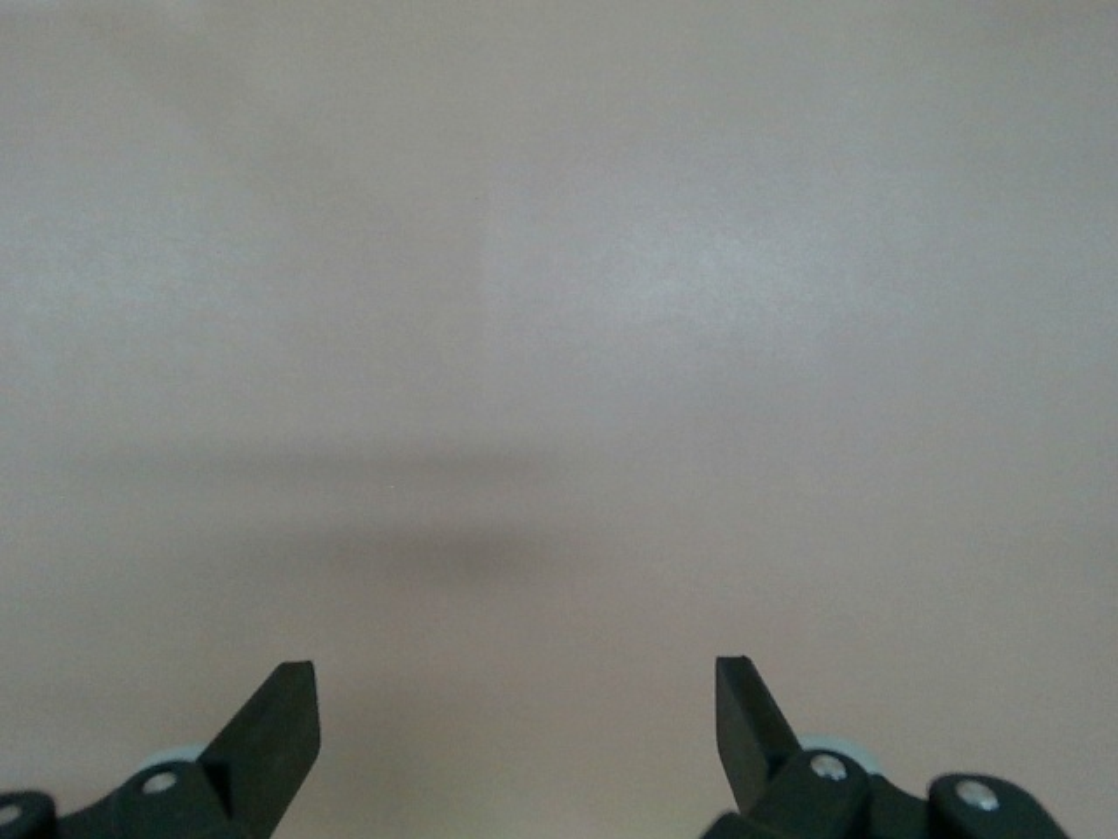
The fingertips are 46.6 cm off the tabletop.
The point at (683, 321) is 0.0 cm above the tabletop.
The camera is 62.1 cm above the tabletop.
